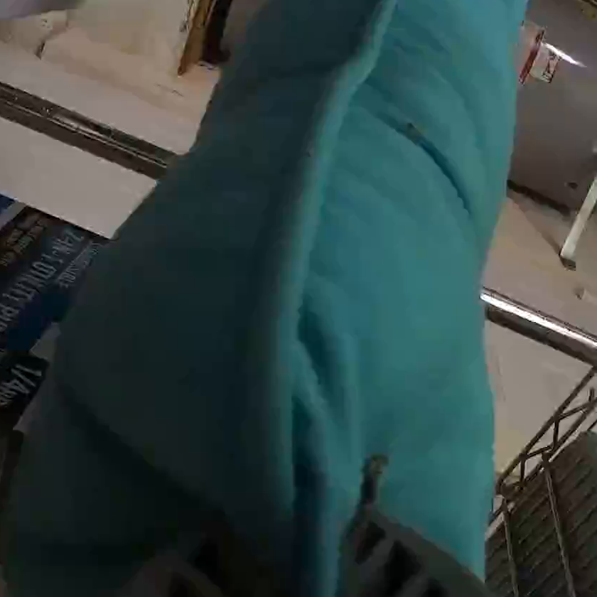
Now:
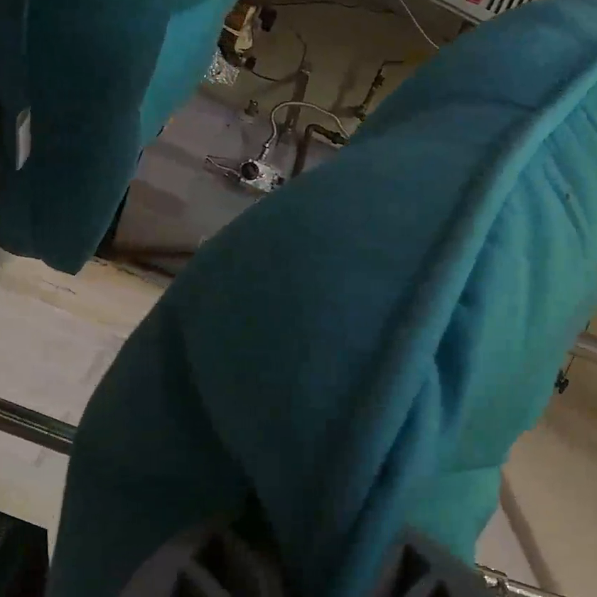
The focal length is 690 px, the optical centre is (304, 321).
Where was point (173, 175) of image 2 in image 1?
out of view
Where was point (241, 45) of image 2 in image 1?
out of view
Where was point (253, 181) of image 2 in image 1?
out of view
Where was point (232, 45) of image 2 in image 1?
out of view
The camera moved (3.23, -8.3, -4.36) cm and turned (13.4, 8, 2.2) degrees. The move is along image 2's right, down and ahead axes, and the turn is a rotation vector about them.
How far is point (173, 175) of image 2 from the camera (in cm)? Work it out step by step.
In image 1: out of view, so can't triangulate
Depth ≈ 203.2 cm
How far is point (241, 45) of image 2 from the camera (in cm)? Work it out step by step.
In image 1: out of view, so can't triangulate
Depth ≈ 215.9 cm
